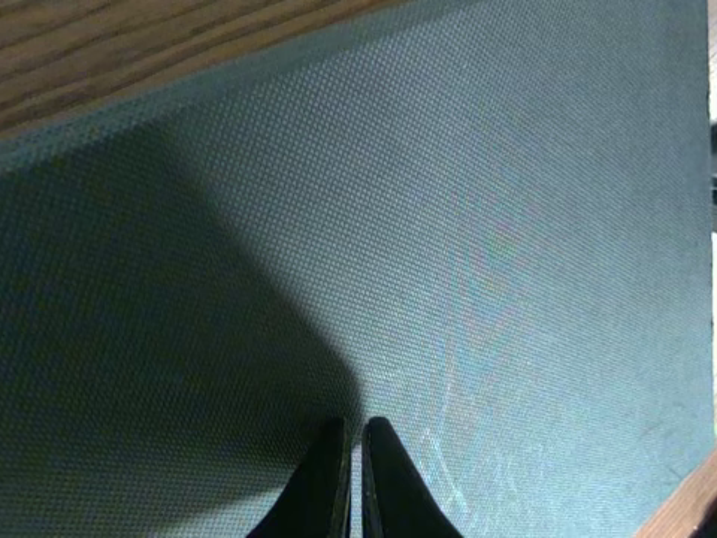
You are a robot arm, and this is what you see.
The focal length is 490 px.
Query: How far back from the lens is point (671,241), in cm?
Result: 14
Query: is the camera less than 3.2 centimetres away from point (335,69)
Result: No.
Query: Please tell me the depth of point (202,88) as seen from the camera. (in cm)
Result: 7
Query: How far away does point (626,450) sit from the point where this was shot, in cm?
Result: 15
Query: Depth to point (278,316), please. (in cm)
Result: 8
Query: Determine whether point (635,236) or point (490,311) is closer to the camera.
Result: point (490,311)
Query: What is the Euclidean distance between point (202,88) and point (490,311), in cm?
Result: 7
